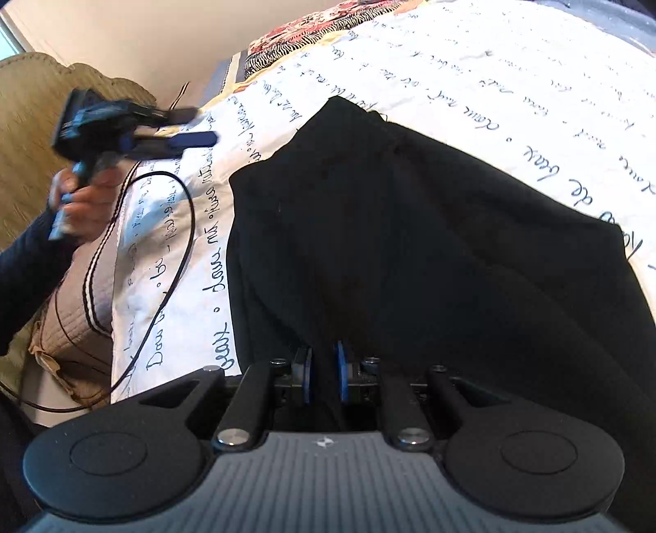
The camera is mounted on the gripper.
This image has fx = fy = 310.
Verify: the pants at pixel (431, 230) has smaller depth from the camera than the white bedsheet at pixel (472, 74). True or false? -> True.
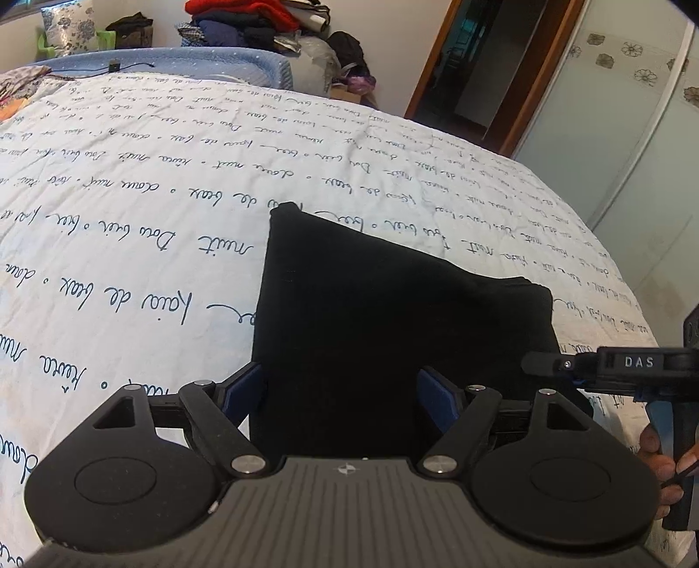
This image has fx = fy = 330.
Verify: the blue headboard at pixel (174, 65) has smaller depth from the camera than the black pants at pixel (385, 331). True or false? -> False.
